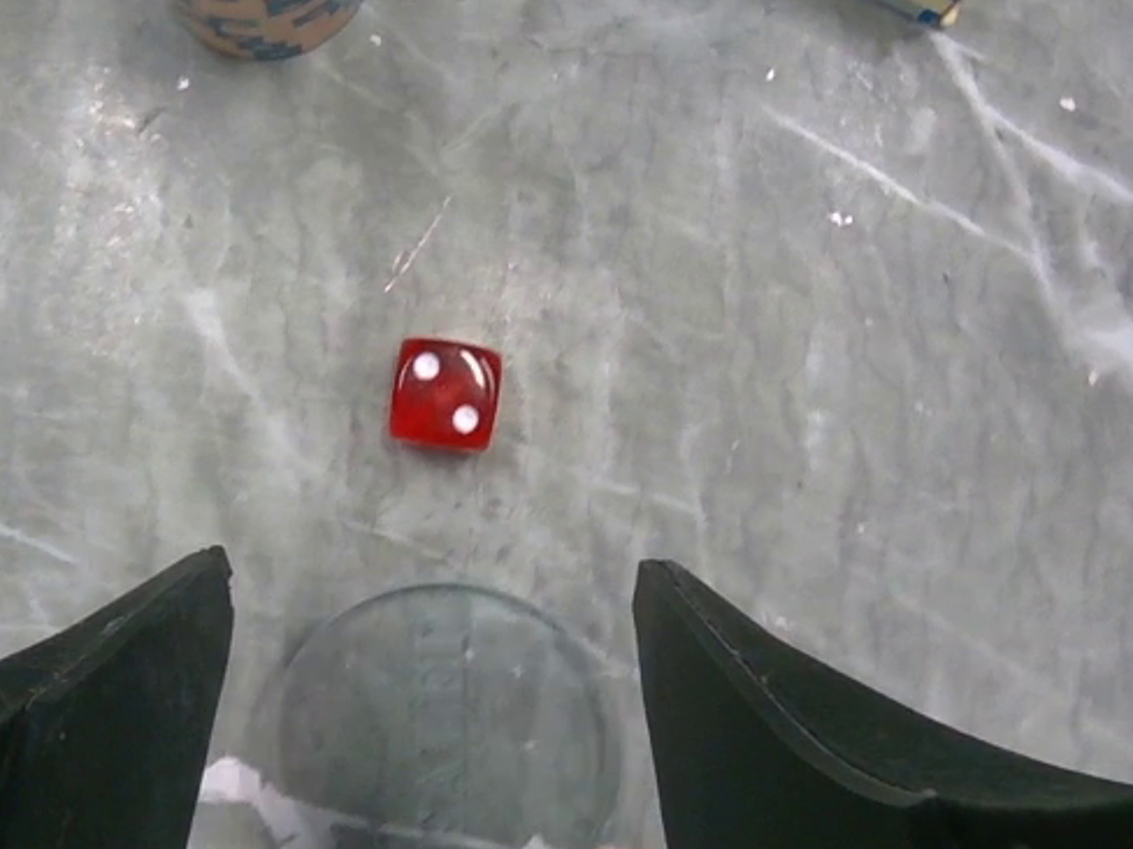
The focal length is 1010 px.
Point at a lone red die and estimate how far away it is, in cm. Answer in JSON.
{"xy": [444, 395], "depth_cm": 16.7}
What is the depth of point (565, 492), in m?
0.185
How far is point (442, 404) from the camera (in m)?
0.167
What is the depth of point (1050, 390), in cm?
19.0
